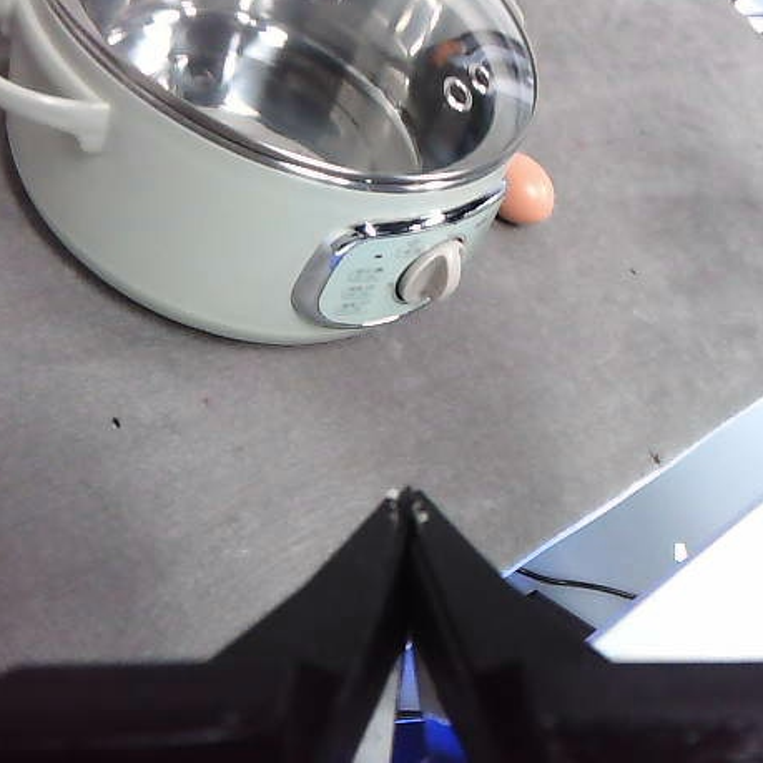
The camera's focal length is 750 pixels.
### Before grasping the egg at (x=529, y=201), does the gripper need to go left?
nope

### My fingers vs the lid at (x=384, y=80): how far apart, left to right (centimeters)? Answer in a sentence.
With respect to the gripper tips, the lateral displacement of the lid at (x=384, y=80) is 1.3cm to the left.

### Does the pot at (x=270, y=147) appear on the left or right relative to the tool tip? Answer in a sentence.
Relative to my fingers, the pot at (x=270, y=147) is on my left.

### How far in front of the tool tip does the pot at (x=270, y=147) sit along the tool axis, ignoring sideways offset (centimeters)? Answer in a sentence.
Depth-wise, along the approach, the pot at (x=270, y=147) lies in front of the fingers by 17.6cm.

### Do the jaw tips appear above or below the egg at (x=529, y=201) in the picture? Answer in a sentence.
The jaw tips appear below the egg at (x=529, y=201) in the picture.

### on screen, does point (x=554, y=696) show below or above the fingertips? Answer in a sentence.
In the picture, point (x=554, y=696) is below the fingertips.

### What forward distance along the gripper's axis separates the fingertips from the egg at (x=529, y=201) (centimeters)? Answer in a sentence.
Ignoring sideways offset, the egg at (x=529, y=201) is ahead of the fingertips along the gripper's pointing direction by 42.3cm.

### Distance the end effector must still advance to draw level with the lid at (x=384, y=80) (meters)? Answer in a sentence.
Along the gripper's pointing direction, the lid at (x=384, y=80) lies ahead of the fingertips by 0.372m.

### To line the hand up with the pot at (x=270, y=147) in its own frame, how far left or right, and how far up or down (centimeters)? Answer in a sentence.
The in-plane displacement from the gripper axis to the pot at (x=270, y=147) amounts to 5.1cm to the left and 4.9cm up.

